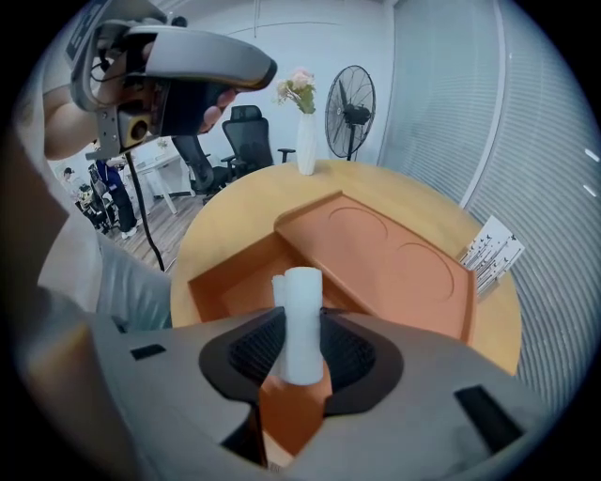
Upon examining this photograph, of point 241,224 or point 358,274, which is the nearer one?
point 358,274

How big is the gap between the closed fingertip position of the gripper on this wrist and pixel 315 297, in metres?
0.02

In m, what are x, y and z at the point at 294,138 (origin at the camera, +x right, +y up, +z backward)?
(-0.073, 1.184, -1.487)

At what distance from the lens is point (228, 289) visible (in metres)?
0.18

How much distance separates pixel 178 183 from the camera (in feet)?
7.50

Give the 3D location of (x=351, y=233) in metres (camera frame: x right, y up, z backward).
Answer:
(0.062, 0.005, -0.167)

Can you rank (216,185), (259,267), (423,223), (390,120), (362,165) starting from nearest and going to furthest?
(259,267) → (423,223) → (362,165) → (390,120) → (216,185)

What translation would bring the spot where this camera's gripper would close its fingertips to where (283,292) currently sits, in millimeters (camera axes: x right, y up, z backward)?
(-8, 6, -10)

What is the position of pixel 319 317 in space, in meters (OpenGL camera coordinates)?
(0.015, -0.064, -0.105)

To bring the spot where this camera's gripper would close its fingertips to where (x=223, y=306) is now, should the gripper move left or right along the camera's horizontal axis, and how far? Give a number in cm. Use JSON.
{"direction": "left", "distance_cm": 9.4}

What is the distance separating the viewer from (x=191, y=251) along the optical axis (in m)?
0.23

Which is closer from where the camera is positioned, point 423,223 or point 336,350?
point 336,350

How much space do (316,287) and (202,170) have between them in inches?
73.34

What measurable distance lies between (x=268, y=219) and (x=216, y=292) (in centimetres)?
18.7

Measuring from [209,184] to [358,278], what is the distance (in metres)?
1.82

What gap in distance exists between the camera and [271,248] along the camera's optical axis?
7.61 inches

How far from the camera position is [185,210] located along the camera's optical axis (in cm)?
195.3

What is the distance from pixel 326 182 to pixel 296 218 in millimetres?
339

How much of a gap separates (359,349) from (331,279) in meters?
0.07

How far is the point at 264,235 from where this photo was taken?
0.886ft

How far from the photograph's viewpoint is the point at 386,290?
11.4 centimetres

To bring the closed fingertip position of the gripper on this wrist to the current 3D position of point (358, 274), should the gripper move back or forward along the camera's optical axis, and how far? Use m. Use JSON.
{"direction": "forward", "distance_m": 0.021}

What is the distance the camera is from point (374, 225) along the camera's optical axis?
0.575 feet

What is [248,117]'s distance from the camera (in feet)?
4.20

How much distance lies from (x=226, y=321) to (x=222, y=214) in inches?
12.04

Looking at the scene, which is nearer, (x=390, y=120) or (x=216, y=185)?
(x=390, y=120)

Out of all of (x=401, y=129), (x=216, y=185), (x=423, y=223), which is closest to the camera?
(x=423, y=223)
